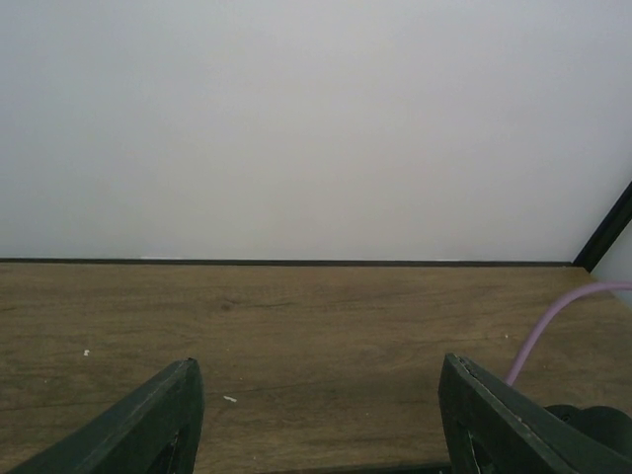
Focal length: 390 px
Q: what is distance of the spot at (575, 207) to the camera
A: 76.4 centimetres
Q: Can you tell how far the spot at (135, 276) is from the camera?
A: 57.4 centimetres
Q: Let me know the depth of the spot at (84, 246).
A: 60.0 centimetres
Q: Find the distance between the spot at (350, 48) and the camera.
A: 50.3 centimetres
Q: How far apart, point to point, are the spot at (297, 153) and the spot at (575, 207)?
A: 57.7 centimetres
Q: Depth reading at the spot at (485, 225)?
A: 74.4 centimetres
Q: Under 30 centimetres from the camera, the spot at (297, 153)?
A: nope
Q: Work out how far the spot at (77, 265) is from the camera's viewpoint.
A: 57.3 centimetres
